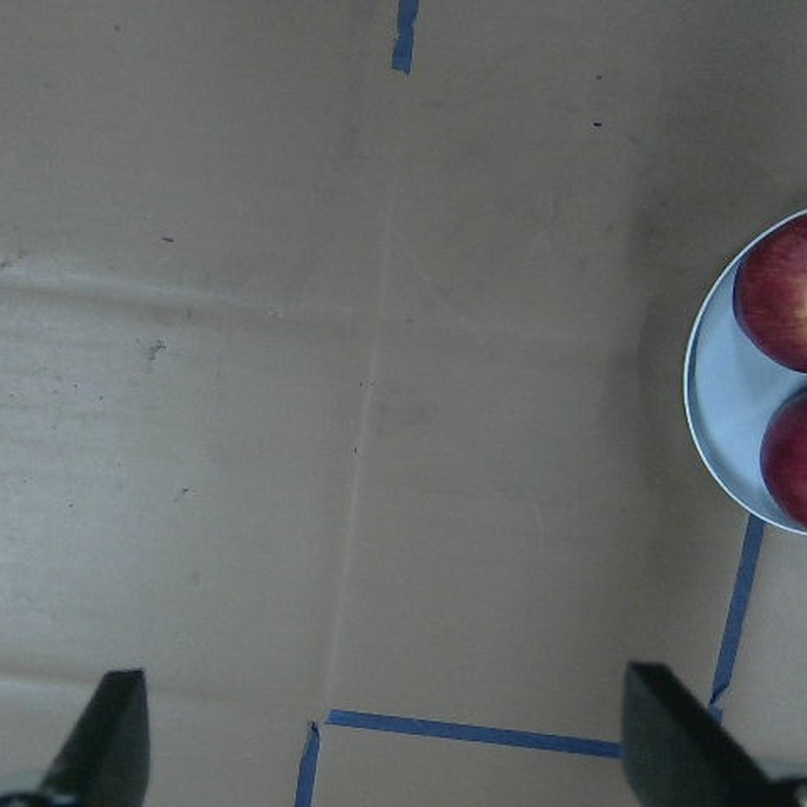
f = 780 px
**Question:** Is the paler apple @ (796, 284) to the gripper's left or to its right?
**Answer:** right

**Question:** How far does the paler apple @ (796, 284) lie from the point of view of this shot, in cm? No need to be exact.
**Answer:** 36 cm

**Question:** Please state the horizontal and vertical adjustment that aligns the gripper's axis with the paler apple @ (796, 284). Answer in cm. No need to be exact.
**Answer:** right 20 cm, up 9 cm

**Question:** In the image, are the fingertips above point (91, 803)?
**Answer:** yes

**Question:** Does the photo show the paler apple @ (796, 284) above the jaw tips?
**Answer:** yes

